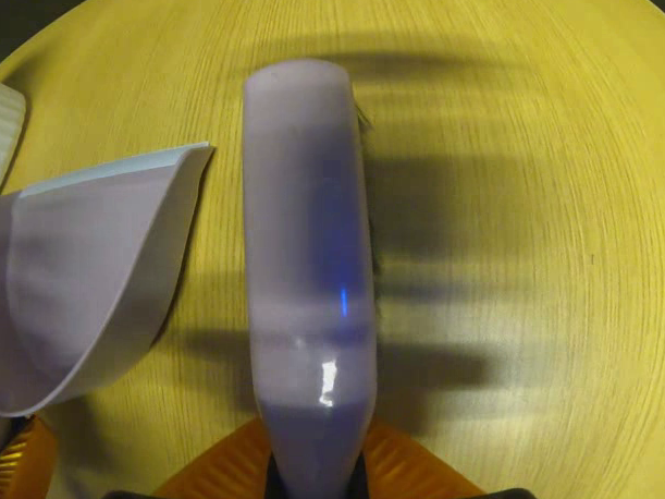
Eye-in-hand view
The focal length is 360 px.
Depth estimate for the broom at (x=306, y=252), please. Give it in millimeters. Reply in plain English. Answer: The depth is 95 mm.
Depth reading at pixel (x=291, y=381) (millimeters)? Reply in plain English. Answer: Maybe 88 mm.
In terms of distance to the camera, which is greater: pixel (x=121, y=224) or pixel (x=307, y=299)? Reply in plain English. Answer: pixel (x=121, y=224)
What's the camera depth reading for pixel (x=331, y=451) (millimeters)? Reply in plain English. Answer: 85 mm, roughly.
